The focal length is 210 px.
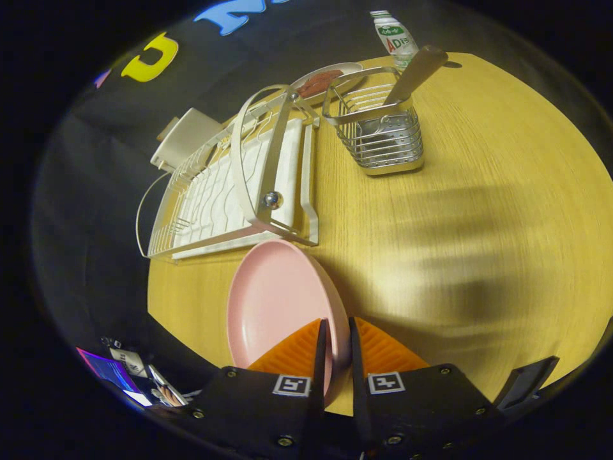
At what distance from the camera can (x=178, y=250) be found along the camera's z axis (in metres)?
0.293

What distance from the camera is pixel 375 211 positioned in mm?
196

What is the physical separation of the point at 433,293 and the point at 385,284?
4.2cm

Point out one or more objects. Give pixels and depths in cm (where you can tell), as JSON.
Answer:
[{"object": "green label", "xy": [395, 35]}, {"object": "beige box", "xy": [183, 137], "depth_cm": 44.9}, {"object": "wooden handle", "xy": [416, 73]}, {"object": "pink plate", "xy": [279, 303]}, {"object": "metal wire basket", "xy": [382, 131]}, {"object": "wooden table", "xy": [496, 223], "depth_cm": 12.2}]

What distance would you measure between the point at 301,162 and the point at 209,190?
0.237m

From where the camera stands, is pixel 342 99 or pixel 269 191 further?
pixel 342 99

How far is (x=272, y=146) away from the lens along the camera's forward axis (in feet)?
0.595

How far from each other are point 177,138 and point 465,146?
61.6 cm

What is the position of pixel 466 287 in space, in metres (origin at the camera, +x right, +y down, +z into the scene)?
(0.123, 0.052, 0.122)

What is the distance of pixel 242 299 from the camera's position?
0.238 metres

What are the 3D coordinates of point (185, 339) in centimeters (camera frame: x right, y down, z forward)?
(-25.9, 24.6, 31.7)

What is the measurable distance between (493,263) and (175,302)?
540mm

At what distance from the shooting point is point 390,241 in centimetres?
17.6

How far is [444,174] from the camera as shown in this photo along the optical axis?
16.6cm

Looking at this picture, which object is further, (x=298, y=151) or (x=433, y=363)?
(x=298, y=151)

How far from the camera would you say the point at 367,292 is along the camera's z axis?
17.0cm

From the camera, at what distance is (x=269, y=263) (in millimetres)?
220

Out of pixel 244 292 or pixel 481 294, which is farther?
pixel 244 292
